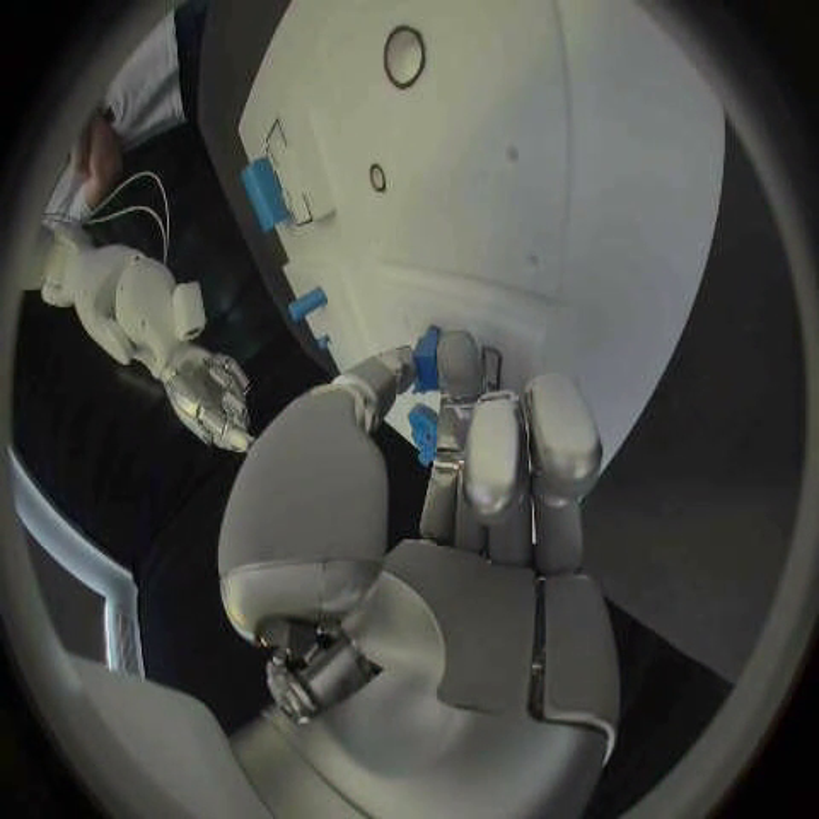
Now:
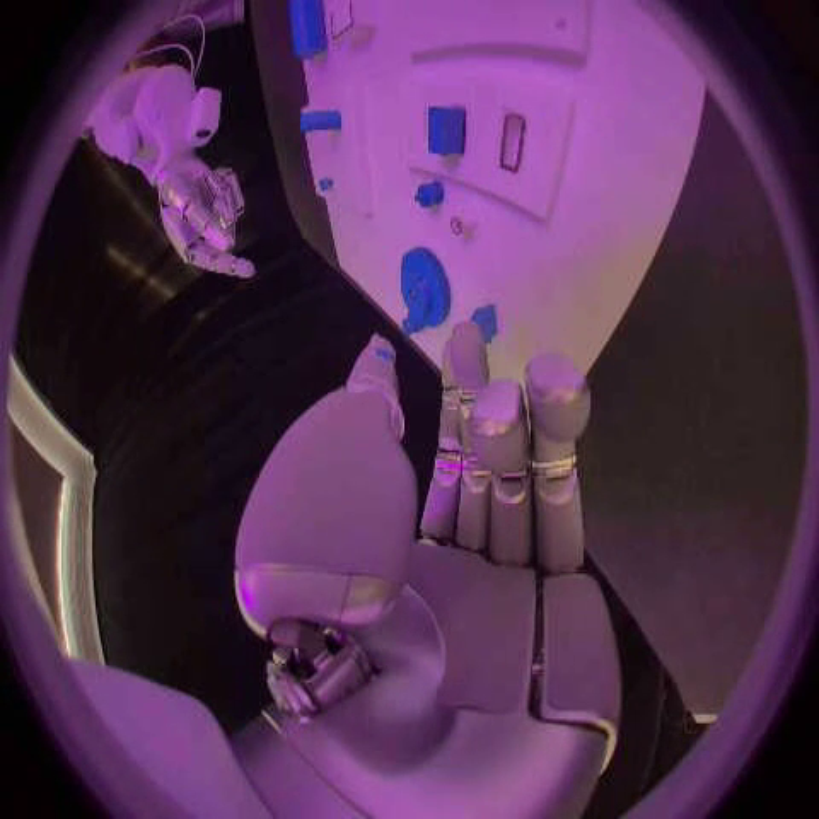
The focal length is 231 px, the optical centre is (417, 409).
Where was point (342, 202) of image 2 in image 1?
[341, 351]
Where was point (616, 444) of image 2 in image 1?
[614, 539]
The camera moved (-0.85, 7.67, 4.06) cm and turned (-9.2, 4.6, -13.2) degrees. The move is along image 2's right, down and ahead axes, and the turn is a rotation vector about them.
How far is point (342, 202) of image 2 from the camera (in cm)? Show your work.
Same point in image 1: (341, 351)
Lens distortion: too large to triangulate
Depth by eye ≈ 24.5 cm
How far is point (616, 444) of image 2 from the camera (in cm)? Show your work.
Same point in image 1: (614, 539)
Lens distortion: too large to triangulate
Depth by eye ≈ 12.4 cm
